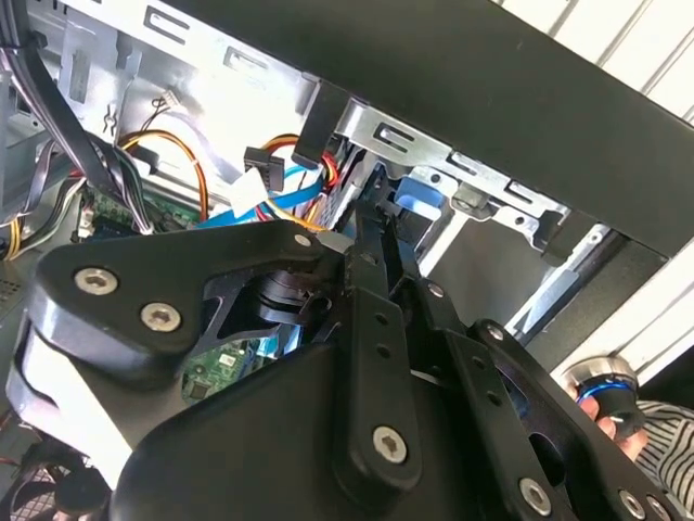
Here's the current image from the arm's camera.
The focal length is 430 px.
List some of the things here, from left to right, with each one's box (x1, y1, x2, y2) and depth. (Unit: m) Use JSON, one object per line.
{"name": "black cable bundle", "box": [0, 0, 121, 200], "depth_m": 0.146}
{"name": "black cable bundle", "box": [21, 179, 79, 251], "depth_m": 0.314}
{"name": "green circuit board", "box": [88, 191, 200, 228], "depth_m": 0.310}
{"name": "multicolored wire", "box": [121, 130, 209, 221], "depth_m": 0.281}
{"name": "green circuit board", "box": [182, 340, 258, 405], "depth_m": 0.402}
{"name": "blue plastic latch", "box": [394, 177, 446, 221], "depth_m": 0.147}

